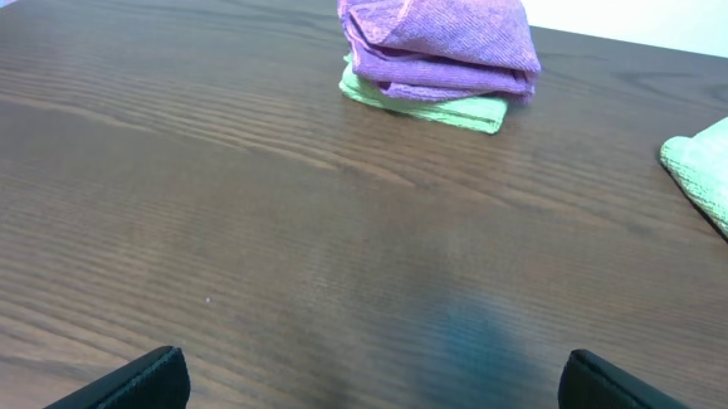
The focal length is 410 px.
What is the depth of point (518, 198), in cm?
31.4
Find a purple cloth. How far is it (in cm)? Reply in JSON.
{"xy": [440, 48], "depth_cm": 30.4}
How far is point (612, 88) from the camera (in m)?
0.437
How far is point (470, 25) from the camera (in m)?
0.300
